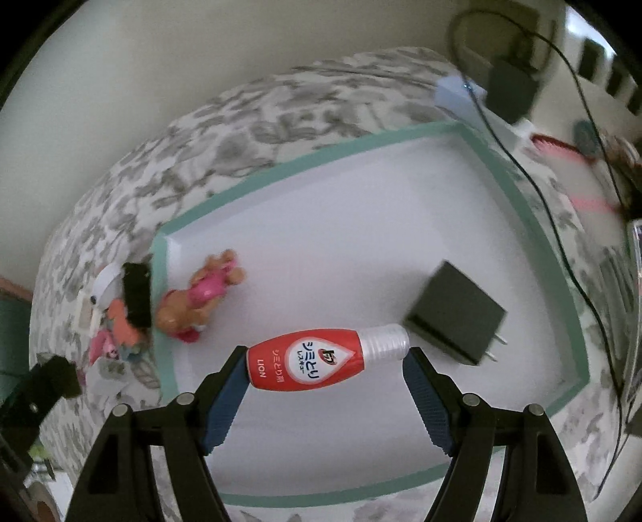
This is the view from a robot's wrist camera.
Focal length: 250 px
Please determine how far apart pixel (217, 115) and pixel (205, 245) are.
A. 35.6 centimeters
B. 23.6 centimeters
B. 23.6 centimeters
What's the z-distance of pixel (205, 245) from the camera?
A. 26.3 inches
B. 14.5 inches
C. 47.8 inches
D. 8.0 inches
D. 8.0 inches
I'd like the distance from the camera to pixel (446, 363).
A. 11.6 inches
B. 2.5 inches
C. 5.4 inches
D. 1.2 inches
C. 5.4 inches
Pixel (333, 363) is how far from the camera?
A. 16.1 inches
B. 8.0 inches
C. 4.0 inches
C. 4.0 inches
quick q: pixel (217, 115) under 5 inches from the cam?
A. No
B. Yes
A. No
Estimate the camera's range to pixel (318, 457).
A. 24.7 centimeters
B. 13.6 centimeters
B. 13.6 centimeters
